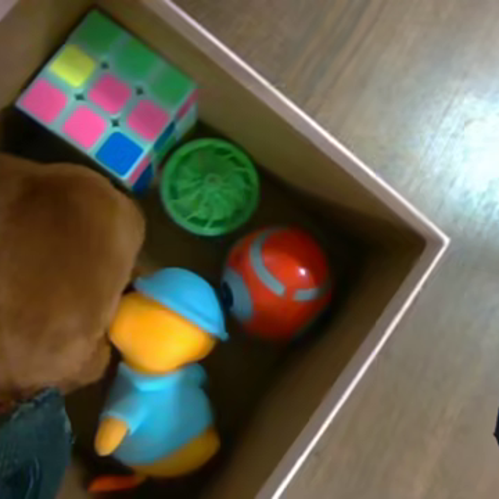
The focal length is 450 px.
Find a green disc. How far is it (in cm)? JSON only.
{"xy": [209, 186], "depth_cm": 23.8}
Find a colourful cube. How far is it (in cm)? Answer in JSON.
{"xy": [107, 94], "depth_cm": 20.3}
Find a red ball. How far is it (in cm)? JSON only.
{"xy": [276, 282], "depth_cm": 22.9}
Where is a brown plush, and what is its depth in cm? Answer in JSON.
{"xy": [18, 270], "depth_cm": 17.6}
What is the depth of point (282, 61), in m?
0.28
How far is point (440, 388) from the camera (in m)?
0.29
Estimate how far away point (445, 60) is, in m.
0.30
